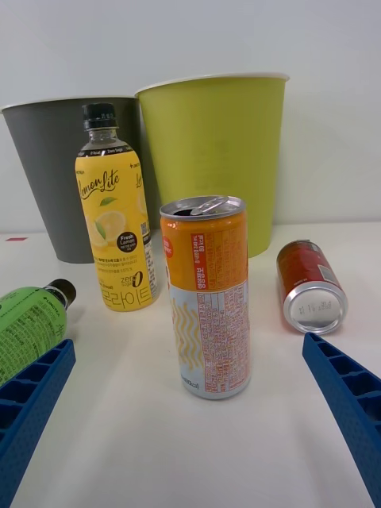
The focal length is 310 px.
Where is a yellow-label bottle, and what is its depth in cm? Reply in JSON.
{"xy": [115, 213], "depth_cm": 29.5}
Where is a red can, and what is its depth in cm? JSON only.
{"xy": [312, 286], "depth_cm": 25.3}
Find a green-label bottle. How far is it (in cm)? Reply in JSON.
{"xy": [26, 317], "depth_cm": 23.9}
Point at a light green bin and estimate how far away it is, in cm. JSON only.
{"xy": [215, 152], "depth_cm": 37.2}
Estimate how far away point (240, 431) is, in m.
0.193
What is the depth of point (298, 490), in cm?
15.9
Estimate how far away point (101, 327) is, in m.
0.315
